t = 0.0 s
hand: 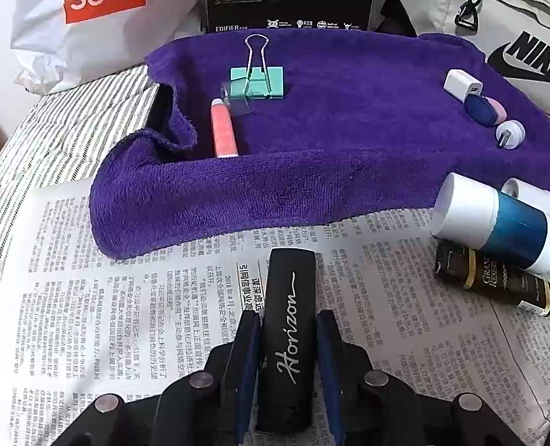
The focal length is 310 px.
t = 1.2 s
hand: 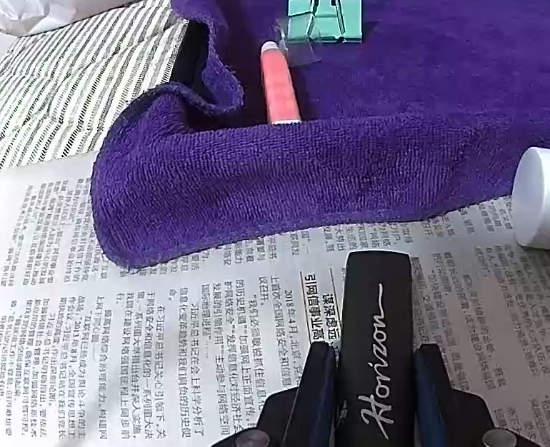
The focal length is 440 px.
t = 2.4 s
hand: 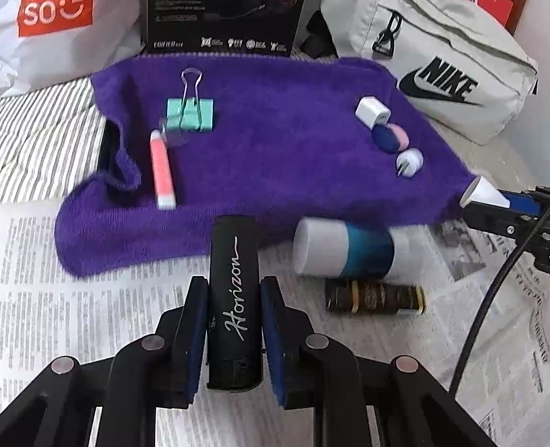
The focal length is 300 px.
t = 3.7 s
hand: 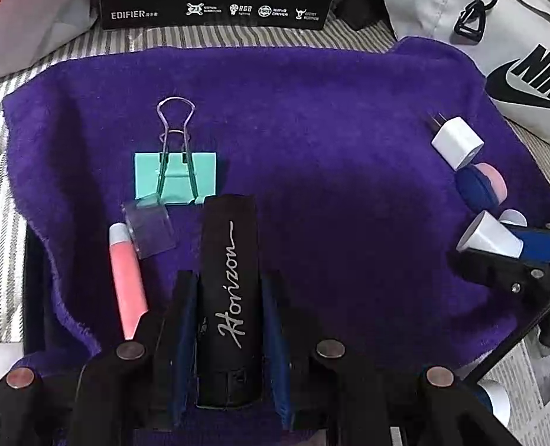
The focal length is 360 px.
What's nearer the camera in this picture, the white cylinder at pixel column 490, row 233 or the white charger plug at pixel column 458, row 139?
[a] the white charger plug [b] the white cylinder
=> b
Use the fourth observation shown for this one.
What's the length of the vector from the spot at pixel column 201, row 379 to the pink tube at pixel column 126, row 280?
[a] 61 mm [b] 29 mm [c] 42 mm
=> a
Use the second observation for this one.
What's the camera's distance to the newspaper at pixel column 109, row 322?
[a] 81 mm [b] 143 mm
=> b
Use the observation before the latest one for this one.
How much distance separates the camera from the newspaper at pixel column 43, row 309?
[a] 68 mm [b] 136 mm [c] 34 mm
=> b
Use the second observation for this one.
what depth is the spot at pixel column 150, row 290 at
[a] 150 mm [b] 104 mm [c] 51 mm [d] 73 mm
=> a
